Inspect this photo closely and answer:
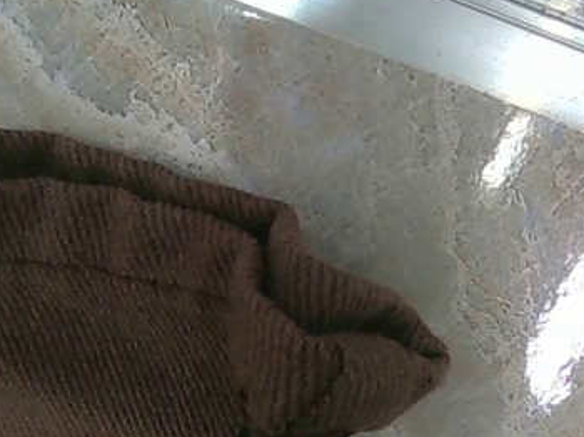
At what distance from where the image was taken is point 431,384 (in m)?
0.090

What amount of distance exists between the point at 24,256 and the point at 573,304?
0.076 m

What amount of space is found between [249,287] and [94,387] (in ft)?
0.095

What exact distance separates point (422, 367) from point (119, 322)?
0.141ft

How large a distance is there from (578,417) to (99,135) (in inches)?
3.07

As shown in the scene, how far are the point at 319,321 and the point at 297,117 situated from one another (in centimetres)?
2.7

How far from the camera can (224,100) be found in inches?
3.43

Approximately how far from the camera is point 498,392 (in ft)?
0.308

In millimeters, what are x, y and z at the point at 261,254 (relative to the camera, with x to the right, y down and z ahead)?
(-4, 5, 89)

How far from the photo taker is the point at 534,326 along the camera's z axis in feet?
0.299

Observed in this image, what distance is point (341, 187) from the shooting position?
89 millimetres

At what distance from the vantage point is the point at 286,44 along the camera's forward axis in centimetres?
8.5

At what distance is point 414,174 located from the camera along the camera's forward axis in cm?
8.7

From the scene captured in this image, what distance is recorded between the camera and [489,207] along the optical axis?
8.8 centimetres

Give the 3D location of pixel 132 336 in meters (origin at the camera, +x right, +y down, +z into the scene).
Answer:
(-0.023, 0.017, 0.094)

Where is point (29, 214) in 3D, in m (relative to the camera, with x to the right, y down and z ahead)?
(-0.036, -0.001, 0.090)

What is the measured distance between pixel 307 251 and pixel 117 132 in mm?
31

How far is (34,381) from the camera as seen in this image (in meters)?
0.097
